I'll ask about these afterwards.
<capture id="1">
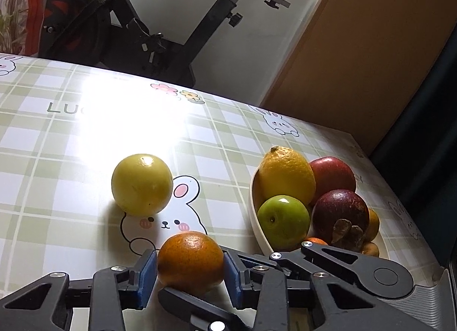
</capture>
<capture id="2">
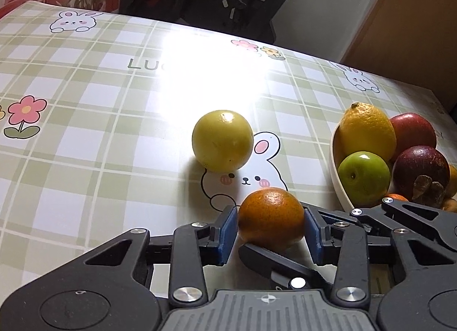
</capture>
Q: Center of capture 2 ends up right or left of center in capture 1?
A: Left.
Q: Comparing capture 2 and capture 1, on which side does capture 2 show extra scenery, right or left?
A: Left.
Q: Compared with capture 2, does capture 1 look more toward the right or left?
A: Right.
